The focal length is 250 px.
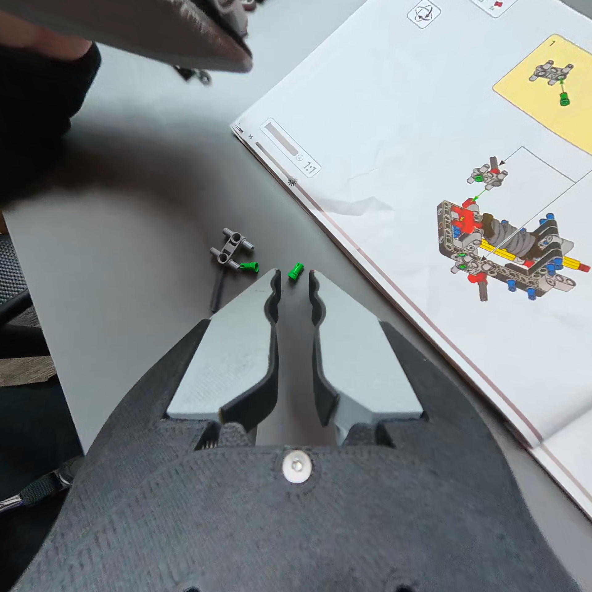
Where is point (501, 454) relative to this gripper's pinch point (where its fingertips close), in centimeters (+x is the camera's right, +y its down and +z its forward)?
(4.7, 5.0, -9.7)

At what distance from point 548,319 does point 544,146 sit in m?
0.10

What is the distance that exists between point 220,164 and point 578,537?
30.1 cm

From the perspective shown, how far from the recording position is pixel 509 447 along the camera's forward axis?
13.6 centimetres

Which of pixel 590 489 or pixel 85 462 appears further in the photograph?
pixel 590 489

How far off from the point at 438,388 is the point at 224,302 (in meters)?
0.14

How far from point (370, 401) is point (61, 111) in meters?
0.26

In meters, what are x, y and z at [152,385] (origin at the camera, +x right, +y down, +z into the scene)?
(-0.041, 0.025, 0.070)

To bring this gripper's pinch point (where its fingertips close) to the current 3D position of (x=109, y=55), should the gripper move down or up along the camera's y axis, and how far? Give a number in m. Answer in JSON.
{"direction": "up", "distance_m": 0.181}

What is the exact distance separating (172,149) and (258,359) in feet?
0.61

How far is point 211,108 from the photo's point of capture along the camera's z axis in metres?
0.18

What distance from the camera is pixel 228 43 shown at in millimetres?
50

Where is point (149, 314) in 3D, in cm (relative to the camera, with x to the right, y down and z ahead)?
(-10.4, 1.3, 17.7)

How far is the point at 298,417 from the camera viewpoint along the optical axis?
0.15 metres

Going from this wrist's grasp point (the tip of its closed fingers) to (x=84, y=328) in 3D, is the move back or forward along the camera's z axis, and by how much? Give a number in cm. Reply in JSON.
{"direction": "forward", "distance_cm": 3.1}

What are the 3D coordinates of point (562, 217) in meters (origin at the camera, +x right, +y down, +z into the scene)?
(0.145, -0.043, 0.135)

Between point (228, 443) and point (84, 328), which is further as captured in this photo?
point (84, 328)

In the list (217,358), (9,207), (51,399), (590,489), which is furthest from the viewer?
(51,399)

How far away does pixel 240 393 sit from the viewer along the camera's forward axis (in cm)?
6.8

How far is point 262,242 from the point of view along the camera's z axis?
169 mm

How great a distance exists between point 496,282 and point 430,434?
0.383 feet

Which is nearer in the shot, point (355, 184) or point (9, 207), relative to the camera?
point (355, 184)

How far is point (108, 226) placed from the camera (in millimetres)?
189

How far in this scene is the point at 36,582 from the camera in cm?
3.9

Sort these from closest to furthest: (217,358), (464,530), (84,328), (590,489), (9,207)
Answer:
(464,530)
(217,358)
(590,489)
(84,328)
(9,207)

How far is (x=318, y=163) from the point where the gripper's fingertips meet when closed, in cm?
7.8

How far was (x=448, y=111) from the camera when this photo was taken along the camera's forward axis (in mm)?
154
